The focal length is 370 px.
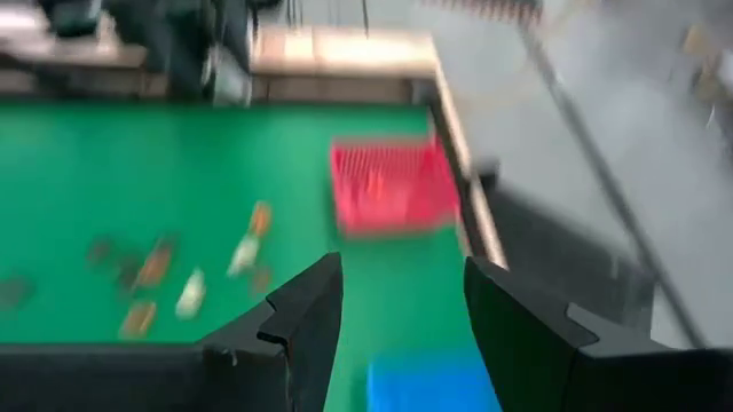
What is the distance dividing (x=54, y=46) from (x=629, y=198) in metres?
2.08

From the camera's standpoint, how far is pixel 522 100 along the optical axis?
1978 mm

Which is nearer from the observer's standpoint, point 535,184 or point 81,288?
point 81,288

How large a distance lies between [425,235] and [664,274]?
1.61m

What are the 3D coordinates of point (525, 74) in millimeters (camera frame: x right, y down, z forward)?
(883, -759, 2110)

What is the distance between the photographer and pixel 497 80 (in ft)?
6.65

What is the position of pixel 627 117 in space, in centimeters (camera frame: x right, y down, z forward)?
(145.5, -51.3, 208.5)

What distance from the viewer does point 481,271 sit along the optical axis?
0.09 metres

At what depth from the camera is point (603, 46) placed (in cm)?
243.7

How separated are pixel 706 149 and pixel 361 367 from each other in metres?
2.57

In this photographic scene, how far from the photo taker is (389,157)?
0.52 metres

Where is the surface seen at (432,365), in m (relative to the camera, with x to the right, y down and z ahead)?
(0.065, 0.167, 0.390)

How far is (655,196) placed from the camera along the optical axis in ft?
5.87

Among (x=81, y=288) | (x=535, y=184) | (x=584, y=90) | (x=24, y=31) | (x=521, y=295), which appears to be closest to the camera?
(x=521, y=295)

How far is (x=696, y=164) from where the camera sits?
6.502ft

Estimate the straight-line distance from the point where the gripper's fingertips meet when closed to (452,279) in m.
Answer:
0.40

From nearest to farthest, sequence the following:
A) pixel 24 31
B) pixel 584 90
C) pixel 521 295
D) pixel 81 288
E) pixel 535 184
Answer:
pixel 521 295 → pixel 81 288 → pixel 24 31 → pixel 535 184 → pixel 584 90

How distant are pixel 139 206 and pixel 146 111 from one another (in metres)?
0.15

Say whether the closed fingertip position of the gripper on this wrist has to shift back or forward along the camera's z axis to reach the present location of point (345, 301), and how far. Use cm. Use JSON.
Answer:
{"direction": "forward", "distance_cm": 33.3}

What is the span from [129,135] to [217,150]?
114 mm

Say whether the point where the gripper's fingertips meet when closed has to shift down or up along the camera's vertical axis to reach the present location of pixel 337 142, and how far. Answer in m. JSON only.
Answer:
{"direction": "up", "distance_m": 0.115}

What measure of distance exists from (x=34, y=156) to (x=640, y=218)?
207.6 centimetres

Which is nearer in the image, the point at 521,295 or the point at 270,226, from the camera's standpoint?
the point at 521,295

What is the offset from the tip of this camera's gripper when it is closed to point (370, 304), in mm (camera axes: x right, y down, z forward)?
(-11, 99, 337)

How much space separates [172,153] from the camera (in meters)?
0.49

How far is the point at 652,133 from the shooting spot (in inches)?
80.60
